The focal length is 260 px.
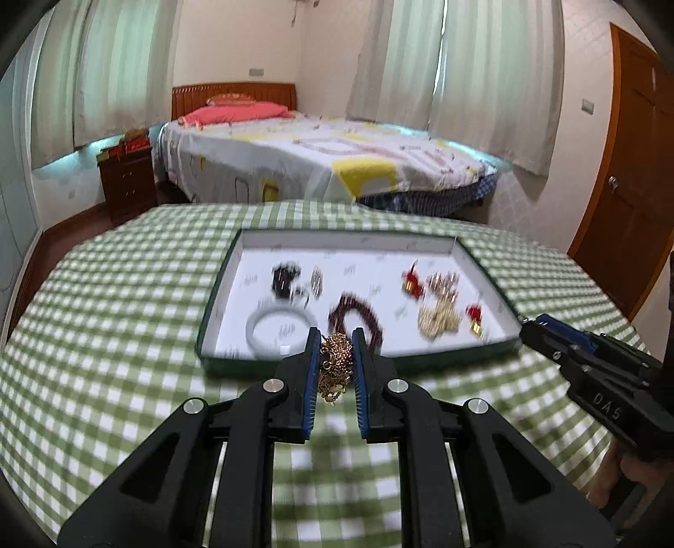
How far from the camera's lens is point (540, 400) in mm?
187

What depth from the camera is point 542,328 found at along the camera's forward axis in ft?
0.434

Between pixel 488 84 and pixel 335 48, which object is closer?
pixel 488 84

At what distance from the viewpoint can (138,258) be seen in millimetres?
311

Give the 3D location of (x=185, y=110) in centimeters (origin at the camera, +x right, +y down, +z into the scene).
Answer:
(-131.5, -139.7, 163.8)

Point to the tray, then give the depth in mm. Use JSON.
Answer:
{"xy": [219, 291], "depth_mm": 246}

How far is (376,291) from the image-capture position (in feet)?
1.007

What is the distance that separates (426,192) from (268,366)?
2.715 ft

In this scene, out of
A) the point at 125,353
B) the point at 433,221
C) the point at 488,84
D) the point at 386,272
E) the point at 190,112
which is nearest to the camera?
the point at 125,353

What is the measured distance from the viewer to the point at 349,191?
0.554m

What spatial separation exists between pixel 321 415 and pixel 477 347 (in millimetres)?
149

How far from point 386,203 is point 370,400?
66.2cm

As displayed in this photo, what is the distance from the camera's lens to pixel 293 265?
0.327 metres

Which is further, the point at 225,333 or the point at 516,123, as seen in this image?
the point at 516,123

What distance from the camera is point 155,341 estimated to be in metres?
0.207

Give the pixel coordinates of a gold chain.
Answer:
(335, 363)

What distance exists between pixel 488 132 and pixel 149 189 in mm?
2418

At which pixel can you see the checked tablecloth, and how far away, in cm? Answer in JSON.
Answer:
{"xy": [127, 337], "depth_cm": 20.1}

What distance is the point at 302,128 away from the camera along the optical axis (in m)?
1.164

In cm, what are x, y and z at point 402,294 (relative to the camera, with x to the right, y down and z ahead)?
(8.0, 2.7, 30.7)
